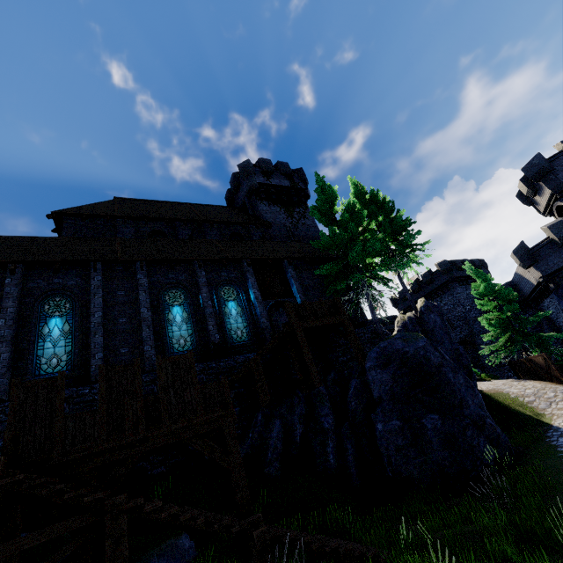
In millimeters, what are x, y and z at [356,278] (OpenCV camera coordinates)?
(4137, -169, 15484)

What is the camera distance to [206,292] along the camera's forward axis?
15.4 meters

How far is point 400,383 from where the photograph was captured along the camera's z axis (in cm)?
1238

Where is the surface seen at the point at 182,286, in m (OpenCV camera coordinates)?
(-5.46, 0.27, 15.54)

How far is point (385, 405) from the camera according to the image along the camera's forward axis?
12328mm

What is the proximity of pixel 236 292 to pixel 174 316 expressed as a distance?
3792 mm

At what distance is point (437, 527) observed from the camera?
27.0 feet

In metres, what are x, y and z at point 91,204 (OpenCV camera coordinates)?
(-14.15, -5.75, 21.02)

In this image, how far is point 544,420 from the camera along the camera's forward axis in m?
14.3

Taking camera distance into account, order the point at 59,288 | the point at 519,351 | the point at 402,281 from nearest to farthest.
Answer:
the point at 59,288, the point at 402,281, the point at 519,351

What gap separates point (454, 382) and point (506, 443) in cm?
311

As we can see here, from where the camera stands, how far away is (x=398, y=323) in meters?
19.1

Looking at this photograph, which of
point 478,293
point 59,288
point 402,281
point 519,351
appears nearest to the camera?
point 59,288

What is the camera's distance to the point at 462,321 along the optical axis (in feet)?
128

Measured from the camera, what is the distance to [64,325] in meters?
12.3

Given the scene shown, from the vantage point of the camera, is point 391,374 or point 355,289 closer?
point 391,374

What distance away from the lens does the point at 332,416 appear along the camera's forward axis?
508 inches

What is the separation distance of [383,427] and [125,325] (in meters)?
12.5

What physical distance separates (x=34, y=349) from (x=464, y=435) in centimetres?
1782

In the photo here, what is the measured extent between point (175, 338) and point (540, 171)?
31.9 meters

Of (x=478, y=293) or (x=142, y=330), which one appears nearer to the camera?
(x=142, y=330)

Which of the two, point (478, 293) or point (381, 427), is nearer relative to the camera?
point (381, 427)

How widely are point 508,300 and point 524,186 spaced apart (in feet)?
38.2
